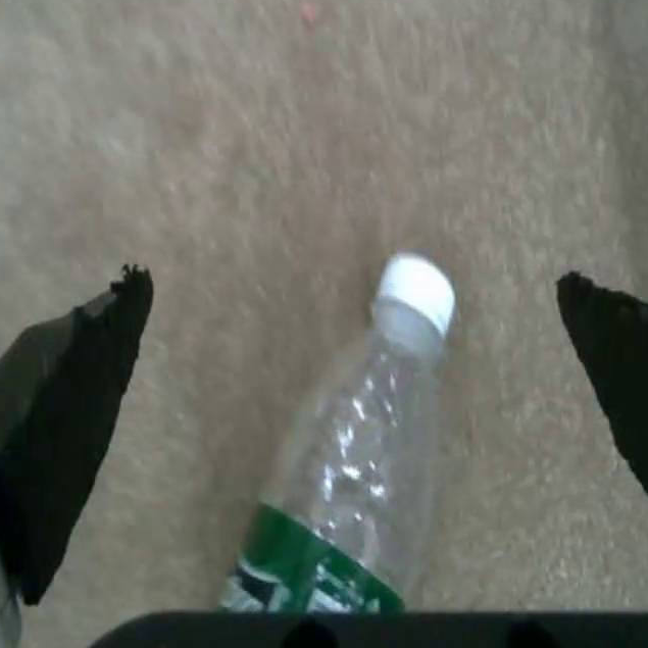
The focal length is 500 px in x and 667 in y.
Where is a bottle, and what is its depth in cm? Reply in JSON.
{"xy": [334, 542], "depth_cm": 16.9}
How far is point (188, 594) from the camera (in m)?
0.207
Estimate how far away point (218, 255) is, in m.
0.236
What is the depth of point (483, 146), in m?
0.270
